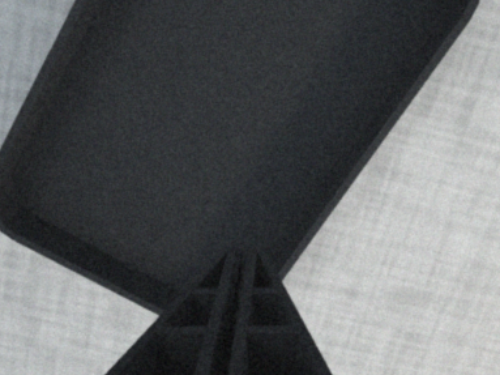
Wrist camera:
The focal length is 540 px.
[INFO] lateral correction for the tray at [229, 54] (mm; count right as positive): -16
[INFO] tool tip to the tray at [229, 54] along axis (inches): 5.2
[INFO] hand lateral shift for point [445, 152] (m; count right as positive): +0.089
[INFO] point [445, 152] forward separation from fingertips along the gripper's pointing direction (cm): 13.7
